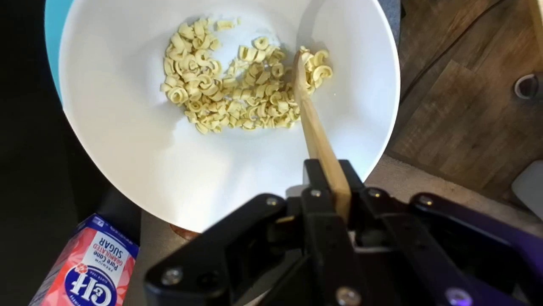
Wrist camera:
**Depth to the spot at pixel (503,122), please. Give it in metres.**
1.396 m

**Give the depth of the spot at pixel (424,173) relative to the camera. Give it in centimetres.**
149.2 cm

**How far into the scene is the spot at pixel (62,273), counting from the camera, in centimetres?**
38.7 cm

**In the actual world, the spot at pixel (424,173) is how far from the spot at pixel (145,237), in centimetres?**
134.8 cm

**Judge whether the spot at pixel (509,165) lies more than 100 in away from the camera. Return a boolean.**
false

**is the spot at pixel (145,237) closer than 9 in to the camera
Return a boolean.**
false

